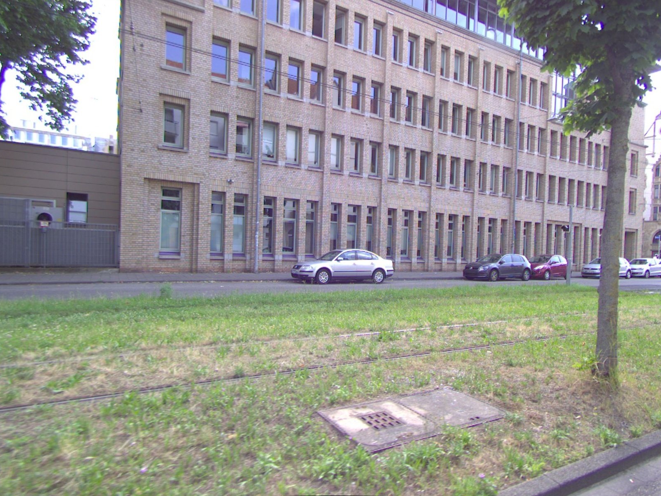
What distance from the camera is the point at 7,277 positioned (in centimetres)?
1318

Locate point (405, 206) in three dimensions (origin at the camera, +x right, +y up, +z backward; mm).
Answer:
(4484, 2388, -24183)

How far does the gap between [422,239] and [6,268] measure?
20.3m

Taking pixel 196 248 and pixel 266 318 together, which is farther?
pixel 196 248

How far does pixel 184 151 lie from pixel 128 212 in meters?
3.44

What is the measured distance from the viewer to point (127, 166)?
16.9m

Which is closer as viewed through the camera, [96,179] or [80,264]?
[80,264]

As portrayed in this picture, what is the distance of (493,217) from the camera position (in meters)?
28.2

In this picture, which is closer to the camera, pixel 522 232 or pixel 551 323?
pixel 551 323

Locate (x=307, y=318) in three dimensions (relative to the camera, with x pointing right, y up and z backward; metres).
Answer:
(-0.42, -1.28, -7.71)

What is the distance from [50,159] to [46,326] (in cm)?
1541

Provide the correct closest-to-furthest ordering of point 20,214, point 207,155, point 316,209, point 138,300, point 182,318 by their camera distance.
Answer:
point 182,318 → point 138,300 → point 20,214 → point 207,155 → point 316,209

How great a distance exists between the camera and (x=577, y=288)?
15.8 m

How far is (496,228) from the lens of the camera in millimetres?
28198

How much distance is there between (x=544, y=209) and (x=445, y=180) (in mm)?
10273

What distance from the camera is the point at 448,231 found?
26616 mm

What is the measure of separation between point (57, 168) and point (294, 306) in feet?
51.0

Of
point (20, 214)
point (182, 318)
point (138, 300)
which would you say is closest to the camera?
point (182, 318)

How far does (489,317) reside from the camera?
28.5 ft

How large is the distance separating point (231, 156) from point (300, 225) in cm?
467

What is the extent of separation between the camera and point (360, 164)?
74.5 feet

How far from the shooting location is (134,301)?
29.1 feet

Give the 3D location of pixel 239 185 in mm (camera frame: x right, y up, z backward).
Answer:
(-4299, 2850, -19369)
